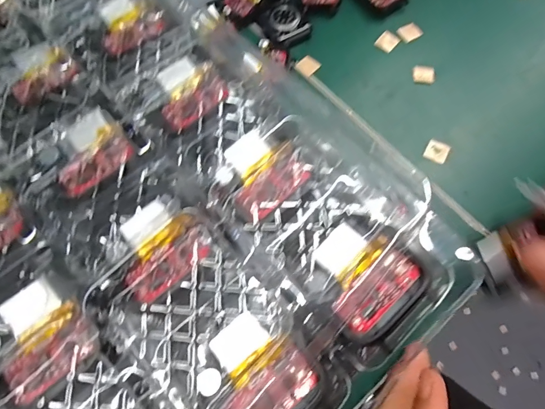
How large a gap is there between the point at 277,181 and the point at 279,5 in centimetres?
22.2

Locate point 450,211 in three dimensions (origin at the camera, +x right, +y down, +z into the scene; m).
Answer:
(0.121, 0.005, 0.236)

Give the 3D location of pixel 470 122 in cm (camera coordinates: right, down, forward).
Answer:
(16.4, -6.8, 28.7)

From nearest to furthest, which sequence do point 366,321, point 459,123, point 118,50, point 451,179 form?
point 366,321, point 118,50, point 451,179, point 459,123

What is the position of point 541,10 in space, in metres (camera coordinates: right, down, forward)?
(0.235, -0.169, 0.299)

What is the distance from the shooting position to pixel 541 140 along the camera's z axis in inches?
11.09

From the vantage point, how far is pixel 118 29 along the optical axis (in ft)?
0.58

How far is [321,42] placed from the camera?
0.969 ft

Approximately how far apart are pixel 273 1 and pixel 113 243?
26.3cm

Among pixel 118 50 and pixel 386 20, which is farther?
pixel 386 20

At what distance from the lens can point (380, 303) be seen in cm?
11.7

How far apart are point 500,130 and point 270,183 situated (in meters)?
0.24

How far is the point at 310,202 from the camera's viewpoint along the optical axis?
0.451 feet

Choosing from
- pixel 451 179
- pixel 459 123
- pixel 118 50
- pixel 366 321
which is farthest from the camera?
pixel 459 123

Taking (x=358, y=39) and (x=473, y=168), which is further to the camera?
(x=358, y=39)

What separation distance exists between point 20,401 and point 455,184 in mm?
258

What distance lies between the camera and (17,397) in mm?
115

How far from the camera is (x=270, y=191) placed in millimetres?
141

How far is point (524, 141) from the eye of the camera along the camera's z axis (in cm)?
28.3

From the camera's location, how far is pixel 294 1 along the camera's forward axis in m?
0.30

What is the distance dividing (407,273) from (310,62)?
217 millimetres

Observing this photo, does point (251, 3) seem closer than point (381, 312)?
No

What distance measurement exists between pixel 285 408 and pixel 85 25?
7.43 inches
